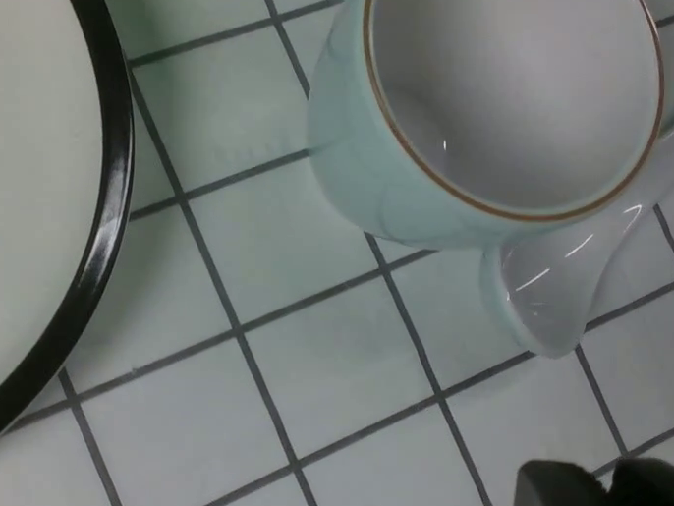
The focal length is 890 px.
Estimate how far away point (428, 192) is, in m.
0.182
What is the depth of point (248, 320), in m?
0.241
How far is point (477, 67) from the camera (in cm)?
22.1
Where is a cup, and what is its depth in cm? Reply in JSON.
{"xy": [484, 104], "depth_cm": 22.4}
